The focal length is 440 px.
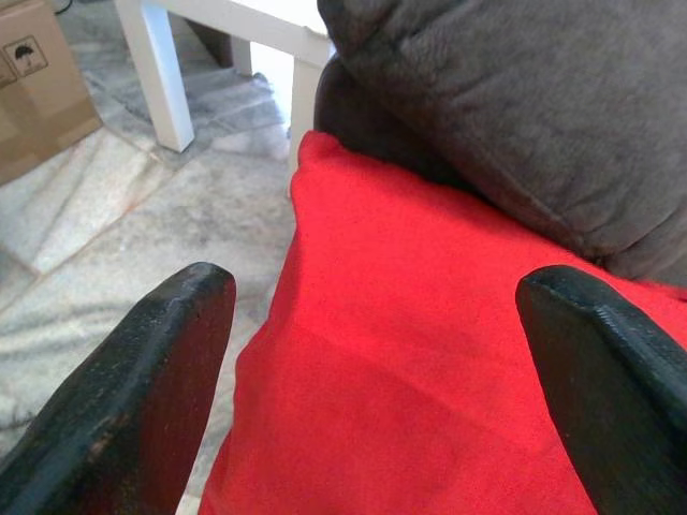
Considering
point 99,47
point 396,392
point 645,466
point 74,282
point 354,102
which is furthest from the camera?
point 99,47

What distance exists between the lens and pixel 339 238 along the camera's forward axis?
260 mm

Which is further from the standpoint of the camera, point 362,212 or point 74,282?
point 74,282

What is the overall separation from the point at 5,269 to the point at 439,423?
744mm

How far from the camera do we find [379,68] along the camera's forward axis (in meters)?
0.23

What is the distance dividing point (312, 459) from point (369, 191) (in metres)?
0.17

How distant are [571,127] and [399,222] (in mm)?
97

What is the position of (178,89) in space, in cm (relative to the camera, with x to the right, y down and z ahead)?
(-29.6, -30.0, 75.9)

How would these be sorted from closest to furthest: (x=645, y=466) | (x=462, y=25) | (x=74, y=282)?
(x=645, y=466)
(x=462, y=25)
(x=74, y=282)

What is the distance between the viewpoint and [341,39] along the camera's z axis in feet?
0.79

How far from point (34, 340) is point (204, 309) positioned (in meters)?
0.70

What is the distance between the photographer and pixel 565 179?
0.22 meters

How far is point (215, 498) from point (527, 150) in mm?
341

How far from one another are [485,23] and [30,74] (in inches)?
31.38

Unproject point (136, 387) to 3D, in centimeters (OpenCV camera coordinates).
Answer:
(-2.9, 1.8, 6.0)

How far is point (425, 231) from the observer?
0.24 m

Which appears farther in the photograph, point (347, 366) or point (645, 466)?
point (347, 366)

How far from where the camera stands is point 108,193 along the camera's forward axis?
0.78 meters

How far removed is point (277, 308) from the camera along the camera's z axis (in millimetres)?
299

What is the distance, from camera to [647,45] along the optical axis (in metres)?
0.20

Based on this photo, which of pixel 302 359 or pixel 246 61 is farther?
pixel 246 61

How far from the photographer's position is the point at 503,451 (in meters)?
0.22

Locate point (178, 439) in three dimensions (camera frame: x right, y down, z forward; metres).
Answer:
(-0.027, 0.030, 0.071)
